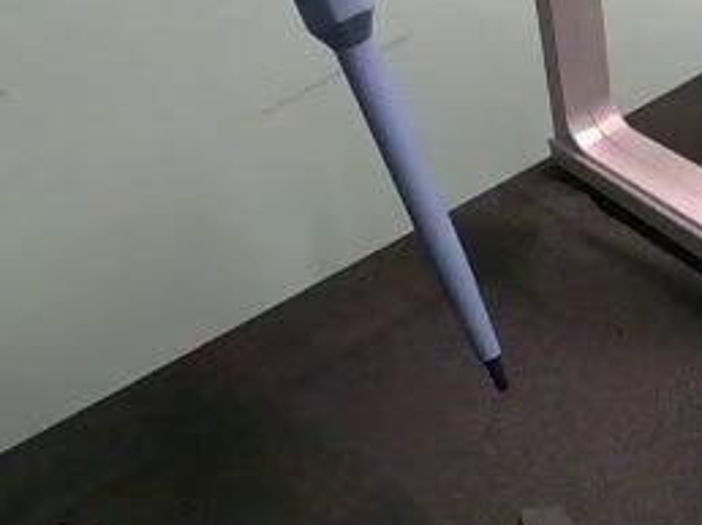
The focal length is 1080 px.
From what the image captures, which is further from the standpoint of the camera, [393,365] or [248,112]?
[248,112]

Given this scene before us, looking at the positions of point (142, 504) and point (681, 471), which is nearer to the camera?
point (681, 471)

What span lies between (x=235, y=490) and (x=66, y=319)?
0.39 m

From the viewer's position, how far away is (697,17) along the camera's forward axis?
0.81 metres

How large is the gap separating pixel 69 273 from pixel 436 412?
410mm

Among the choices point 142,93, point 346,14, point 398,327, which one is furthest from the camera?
point 142,93

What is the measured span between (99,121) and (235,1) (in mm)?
116

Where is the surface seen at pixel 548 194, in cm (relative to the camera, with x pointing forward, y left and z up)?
(42.2, -7.6, 2.7)

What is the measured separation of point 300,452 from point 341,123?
40.7 cm

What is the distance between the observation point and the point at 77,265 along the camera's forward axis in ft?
2.29

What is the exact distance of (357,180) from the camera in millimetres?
754

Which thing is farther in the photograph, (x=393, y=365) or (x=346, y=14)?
(x=393, y=365)

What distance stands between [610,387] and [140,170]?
425mm

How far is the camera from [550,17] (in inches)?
15.28

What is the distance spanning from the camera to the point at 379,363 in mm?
380

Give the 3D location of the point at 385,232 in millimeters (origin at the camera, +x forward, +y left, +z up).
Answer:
(775, -23, 23)

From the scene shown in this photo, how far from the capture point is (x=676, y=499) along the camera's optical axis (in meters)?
0.30

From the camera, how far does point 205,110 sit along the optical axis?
689mm

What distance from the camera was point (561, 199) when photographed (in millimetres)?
416

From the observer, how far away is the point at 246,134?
708mm

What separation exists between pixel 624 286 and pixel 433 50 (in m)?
0.41

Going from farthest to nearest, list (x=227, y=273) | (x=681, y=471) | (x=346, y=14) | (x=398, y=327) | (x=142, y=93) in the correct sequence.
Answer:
(x=227, y=273), (x=142, y=93), (x=398, y=327), (x=681, y=471), (x=346, y=14)

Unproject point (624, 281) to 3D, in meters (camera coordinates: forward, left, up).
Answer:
(0.370, -0.091, -0.005)
